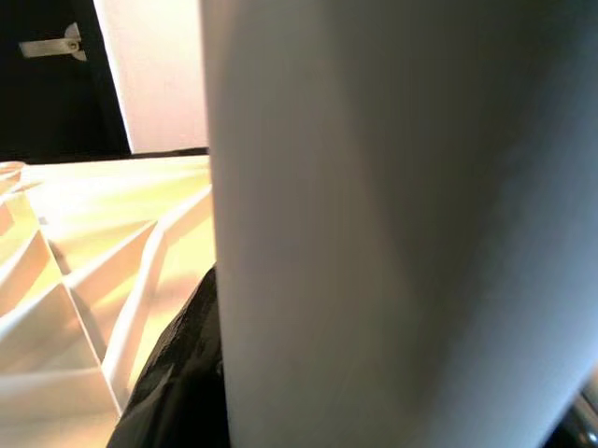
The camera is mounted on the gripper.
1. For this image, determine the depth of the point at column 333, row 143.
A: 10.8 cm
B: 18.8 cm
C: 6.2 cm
C
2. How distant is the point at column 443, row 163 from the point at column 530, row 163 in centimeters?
1.1 cm
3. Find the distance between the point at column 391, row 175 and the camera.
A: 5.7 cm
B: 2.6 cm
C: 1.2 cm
A
